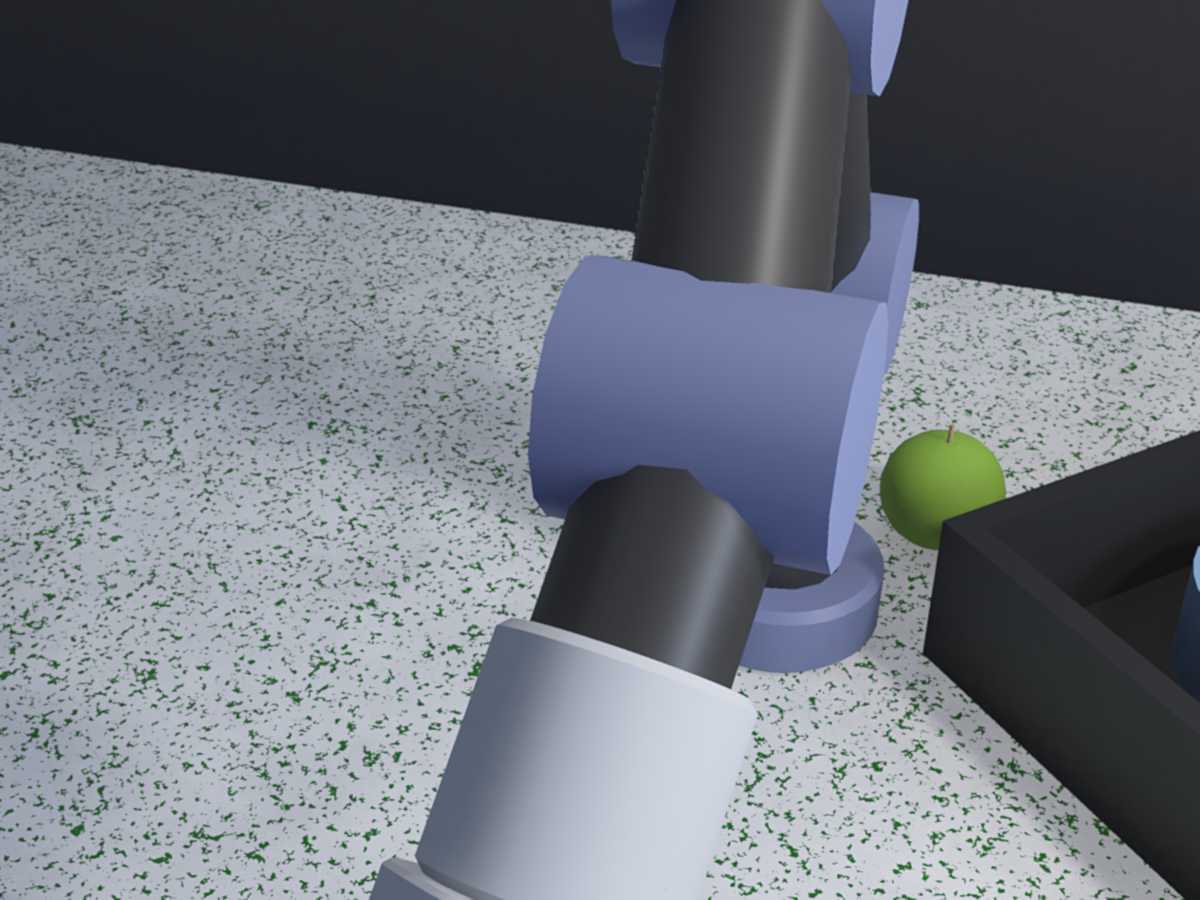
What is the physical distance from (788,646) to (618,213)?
59.4 centimetres

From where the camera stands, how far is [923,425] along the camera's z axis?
923 mm

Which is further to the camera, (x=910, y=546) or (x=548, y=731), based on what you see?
(x=910, y=546)

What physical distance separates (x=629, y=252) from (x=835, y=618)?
415 millimetres

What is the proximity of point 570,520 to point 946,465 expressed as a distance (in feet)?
1.316

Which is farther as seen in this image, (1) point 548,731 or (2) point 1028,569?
(2) point 1028,569

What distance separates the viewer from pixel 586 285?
0.432 metres

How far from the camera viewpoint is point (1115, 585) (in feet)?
2.586

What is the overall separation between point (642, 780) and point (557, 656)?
0.036 meters

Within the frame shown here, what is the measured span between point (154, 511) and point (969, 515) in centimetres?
40.5

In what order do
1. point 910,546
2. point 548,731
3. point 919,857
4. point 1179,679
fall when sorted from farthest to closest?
point 910,546
point 1179,679
point 919,857
point 548,731

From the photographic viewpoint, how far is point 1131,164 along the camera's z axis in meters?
1.134

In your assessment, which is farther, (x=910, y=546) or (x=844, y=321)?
(x=910, y=546)

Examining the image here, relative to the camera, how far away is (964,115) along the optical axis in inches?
45.24

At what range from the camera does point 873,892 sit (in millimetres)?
649

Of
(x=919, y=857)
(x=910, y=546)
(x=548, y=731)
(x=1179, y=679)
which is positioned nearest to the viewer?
(x=548, y=731)

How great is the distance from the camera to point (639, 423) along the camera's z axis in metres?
0.418

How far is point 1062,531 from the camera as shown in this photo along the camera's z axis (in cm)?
74.5

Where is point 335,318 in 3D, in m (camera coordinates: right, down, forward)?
(-0.160, -0.079, 1.014)

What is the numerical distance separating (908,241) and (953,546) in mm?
135

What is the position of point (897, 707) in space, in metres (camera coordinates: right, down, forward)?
(0.130, 0.113, 0.735)

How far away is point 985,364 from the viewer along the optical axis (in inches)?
38.47

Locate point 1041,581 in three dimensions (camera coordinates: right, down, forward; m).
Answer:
(0.180, 0.054, 0.685)
